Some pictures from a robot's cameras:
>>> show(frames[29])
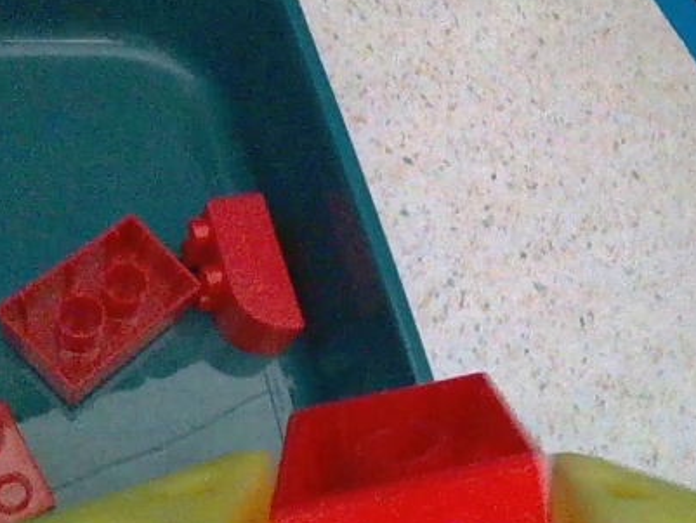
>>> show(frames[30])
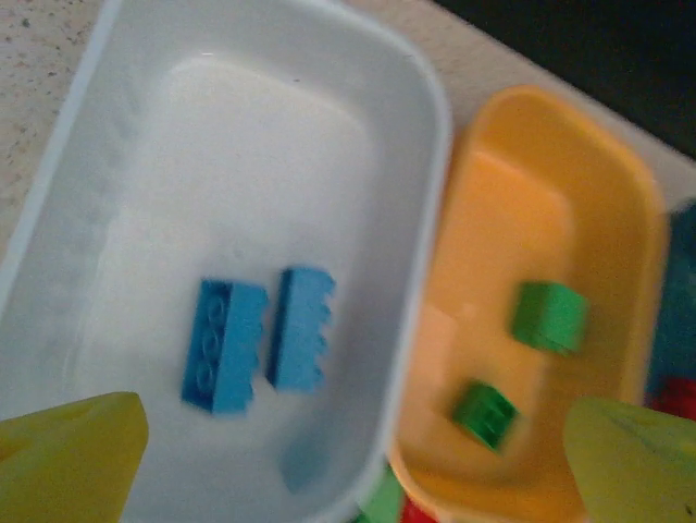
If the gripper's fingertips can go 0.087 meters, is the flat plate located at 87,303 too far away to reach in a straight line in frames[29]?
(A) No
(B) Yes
(B)
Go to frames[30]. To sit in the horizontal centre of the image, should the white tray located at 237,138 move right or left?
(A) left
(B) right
(B)
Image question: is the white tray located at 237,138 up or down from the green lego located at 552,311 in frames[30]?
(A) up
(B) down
(A)
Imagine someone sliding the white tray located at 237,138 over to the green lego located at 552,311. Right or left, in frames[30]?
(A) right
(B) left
(A)
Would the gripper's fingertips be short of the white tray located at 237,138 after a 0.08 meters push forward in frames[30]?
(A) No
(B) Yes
(B)
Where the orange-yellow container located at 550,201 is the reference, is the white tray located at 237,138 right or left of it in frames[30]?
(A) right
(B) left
(B)
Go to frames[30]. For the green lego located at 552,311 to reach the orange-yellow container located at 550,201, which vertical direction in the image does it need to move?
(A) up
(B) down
(A)
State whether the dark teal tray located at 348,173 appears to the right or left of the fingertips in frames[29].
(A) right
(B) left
(B)
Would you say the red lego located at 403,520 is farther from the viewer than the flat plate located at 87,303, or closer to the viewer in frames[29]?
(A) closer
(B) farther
(A)
